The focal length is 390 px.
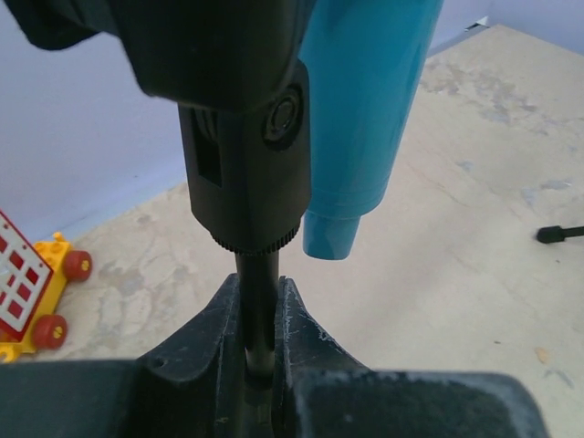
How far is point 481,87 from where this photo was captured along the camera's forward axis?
1.792 ft

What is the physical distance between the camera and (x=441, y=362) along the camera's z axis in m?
0.30

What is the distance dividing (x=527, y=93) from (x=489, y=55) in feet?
0.35

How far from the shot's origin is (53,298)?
1.066 feet

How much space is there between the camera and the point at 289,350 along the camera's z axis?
0.08m

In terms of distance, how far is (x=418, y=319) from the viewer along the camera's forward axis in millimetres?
327

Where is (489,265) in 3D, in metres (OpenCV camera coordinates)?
(0.180, 0.042, 0.360)

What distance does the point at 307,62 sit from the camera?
0.293ft

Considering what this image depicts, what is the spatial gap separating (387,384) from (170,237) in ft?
1.23

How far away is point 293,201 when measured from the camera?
83 millimetres

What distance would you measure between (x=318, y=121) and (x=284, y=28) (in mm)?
51

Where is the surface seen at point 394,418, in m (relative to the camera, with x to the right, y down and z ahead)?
(0.008, 0.016, 0.031)

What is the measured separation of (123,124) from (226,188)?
0.36 meters

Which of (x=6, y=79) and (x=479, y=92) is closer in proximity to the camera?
(x=6, y=79)

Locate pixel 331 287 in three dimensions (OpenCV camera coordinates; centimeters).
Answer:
(3.5, 6.1, 34.7)

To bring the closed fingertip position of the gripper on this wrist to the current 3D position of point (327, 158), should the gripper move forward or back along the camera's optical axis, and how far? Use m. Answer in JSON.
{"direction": "back", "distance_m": 0.042}

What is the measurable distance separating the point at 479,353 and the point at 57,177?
41.0 centimetres

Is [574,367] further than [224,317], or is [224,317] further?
[574,367]

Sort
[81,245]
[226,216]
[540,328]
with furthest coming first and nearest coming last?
1. [81,245]
2. [540,328]
3. [226,216]

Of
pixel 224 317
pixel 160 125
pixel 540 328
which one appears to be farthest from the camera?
pixel 160 125

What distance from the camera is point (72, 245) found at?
1.244ft

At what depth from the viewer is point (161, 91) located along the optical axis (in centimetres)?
5.2

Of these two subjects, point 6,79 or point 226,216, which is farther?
point 6,79

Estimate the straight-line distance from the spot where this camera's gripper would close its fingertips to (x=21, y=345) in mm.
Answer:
250

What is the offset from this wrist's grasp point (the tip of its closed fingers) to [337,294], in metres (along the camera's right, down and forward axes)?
(0.050, 0.040, 0.195)

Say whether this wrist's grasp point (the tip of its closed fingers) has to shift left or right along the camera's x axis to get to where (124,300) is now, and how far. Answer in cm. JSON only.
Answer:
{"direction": "left", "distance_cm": 13.6}

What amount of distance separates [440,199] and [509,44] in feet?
1.25
